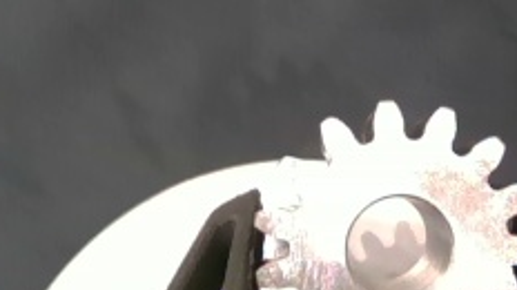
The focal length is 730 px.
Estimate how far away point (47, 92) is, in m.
0.17
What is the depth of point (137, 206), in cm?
16.7
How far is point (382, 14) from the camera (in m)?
0.17
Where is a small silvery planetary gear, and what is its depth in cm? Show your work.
Pixel: (337, 204)
Opposite edges: (270, 259), (509, 232)
Size in pixels = √((509 − 270)² + (259 − 232)²) = 241 px
True size ≈ 3.5 cm
Depth = focal length × true size / size in pixels = 730 × 3.5 / 241 = 10.6 cm
